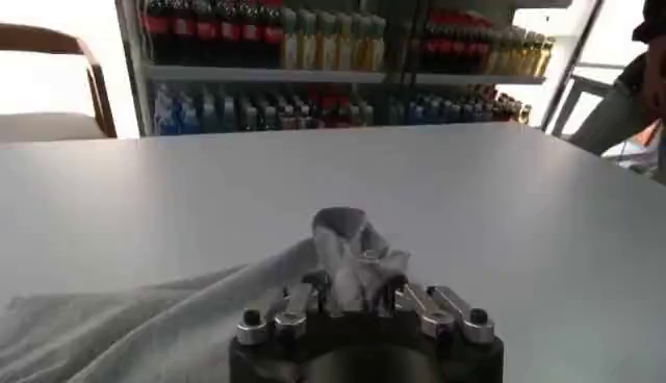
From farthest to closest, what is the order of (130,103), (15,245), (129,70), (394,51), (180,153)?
1. (130,103)
2. (394,51)
3. (129,70)
4. (180,153)
5. (15,245)

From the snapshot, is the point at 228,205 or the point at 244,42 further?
the point at 244,42

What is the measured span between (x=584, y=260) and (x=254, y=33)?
1137mm

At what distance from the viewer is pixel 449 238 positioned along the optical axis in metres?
0.38

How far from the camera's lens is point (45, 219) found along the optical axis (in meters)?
0.33

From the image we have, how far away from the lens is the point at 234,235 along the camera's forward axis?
34.1cm

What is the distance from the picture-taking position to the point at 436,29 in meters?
1.43

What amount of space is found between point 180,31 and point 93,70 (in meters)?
0.31

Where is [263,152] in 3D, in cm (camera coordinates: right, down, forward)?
(-10.5, -6.4, 51.2)

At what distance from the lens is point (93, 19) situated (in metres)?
1.44

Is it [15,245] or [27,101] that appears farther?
[27,101]

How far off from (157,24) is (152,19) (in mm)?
19

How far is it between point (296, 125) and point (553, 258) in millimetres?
1124

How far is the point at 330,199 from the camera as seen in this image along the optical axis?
0.42 m

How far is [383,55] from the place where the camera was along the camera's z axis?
4.577ft

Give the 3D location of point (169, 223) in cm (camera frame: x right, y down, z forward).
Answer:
(-16.7, 2.8, 34.7)

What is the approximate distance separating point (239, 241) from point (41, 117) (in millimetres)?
1322

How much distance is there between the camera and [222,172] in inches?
17.58

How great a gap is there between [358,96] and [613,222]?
1.30 metres

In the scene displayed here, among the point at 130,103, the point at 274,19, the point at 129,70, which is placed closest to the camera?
the point at 129,70

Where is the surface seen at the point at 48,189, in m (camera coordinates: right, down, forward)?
(-0.311, -0.006, 0.370)

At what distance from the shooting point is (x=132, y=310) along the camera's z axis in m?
0.24
